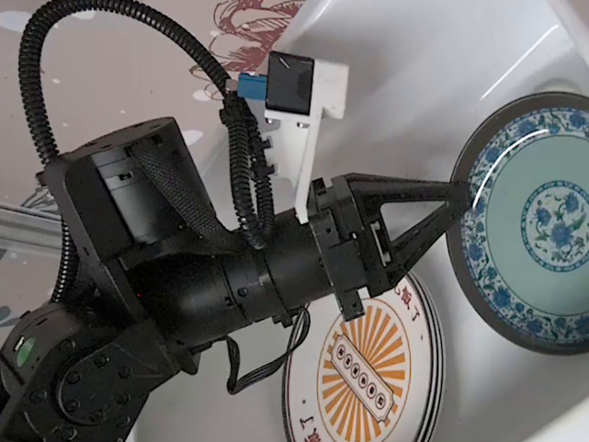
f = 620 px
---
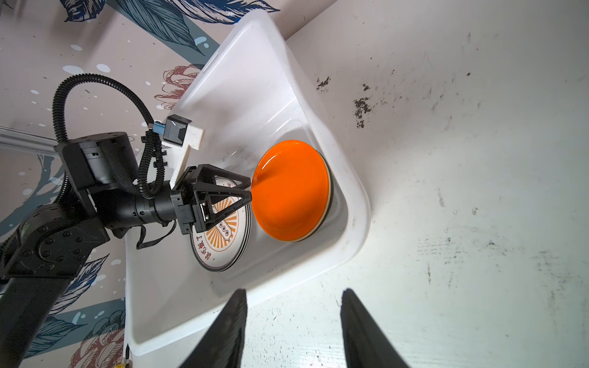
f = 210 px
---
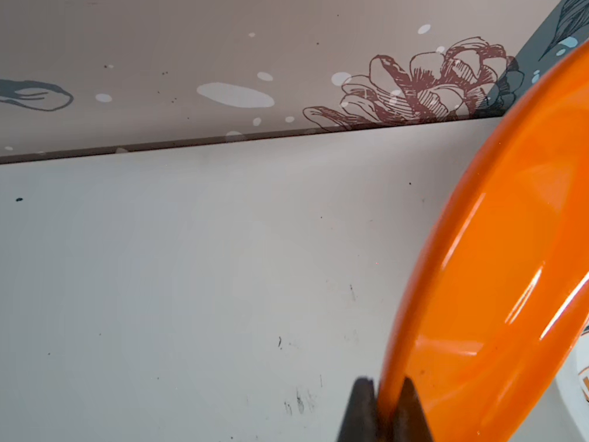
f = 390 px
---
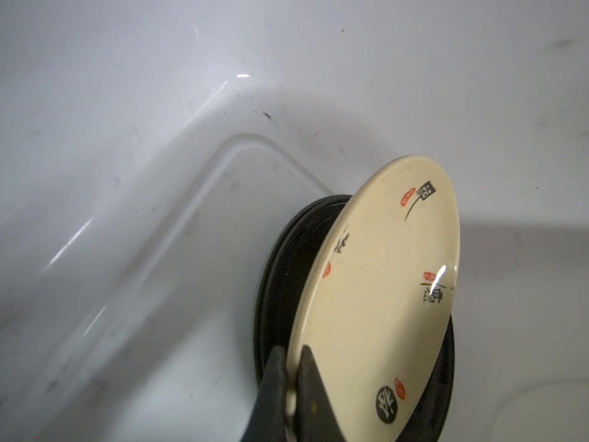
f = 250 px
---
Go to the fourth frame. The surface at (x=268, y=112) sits 17.1 centimetres from the camera.
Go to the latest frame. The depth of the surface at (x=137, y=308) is 10.8 centimetres.
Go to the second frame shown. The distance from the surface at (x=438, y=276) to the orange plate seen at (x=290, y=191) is 22.1 centimetres.
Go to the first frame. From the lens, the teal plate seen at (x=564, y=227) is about 35.4 centimetres away.
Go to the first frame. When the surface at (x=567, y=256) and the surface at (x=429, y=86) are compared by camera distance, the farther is the surface at (x=429, y=86).
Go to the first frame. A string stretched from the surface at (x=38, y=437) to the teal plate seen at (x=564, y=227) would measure 30.0 centimetres.
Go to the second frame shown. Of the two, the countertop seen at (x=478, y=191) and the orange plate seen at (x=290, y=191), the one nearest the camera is the countertop.
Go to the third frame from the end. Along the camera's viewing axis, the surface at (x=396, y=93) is 29.8 centimetres out.
